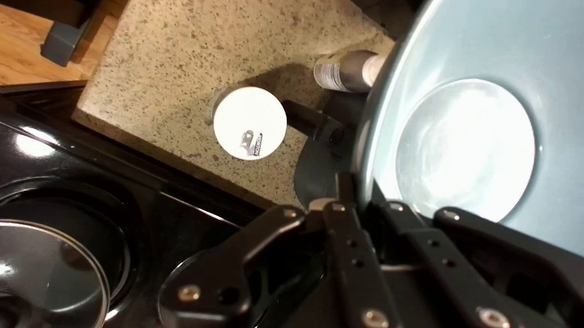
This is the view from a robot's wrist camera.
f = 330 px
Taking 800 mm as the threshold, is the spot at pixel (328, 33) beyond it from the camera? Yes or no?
No.

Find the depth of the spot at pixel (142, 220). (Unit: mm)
469 mm.

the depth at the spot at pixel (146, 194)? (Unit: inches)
18.2 in.

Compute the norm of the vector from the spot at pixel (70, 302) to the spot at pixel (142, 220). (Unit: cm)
14.2 cm.

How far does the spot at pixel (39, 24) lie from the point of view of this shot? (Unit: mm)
1100 mm.

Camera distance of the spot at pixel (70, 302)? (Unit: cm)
45.4 cm.

